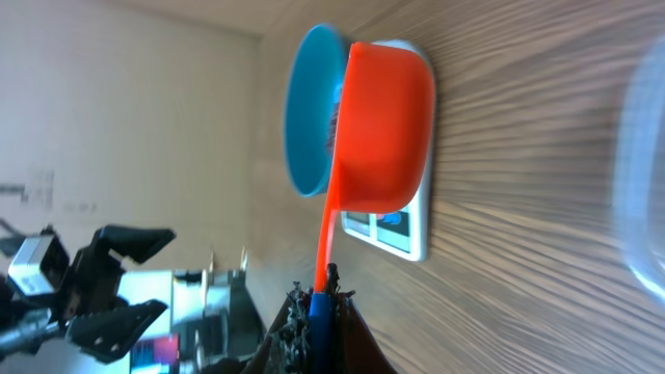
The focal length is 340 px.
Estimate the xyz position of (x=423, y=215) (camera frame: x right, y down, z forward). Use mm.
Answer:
(87, 28, 312)

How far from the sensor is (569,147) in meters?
0.208

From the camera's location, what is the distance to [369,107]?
0.114m

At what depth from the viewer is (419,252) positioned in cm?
31.2

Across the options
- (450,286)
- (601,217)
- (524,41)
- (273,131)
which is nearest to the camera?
(601,217)

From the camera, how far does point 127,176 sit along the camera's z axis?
37.88 inches

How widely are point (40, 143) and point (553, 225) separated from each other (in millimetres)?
1107

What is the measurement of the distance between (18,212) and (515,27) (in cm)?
113.9

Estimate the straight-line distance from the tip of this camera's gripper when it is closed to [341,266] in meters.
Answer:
0.403

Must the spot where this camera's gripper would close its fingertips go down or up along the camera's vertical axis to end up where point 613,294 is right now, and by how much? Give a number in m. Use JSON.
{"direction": "down", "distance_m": 0.025}

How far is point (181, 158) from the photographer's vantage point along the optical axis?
1.021 metres

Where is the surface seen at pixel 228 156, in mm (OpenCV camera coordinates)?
(-327, -94, 1086)

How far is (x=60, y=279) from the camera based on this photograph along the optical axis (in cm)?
33.4

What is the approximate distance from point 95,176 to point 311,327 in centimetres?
107.2

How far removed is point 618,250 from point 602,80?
0.097 metres

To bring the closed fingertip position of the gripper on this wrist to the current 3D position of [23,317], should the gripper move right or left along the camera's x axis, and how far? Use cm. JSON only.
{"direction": "left", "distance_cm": 32.1}

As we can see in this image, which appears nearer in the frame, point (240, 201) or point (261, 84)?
point (261, 84)

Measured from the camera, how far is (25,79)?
828mm

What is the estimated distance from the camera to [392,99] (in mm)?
115

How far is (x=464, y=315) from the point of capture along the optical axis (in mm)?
278

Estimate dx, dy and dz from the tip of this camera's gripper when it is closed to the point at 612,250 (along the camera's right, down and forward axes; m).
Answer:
(0.157, 0.001, 0.090)

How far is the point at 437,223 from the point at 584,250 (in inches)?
4.91

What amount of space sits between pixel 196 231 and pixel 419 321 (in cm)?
90.8

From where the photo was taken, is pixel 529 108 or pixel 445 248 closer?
pixel 529 108

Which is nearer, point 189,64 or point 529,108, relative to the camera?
point 529,108

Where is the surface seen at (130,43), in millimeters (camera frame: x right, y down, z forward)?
(-541, -387, 907)

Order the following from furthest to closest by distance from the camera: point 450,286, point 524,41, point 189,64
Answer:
point 189,64, point 450,286, point 524,41
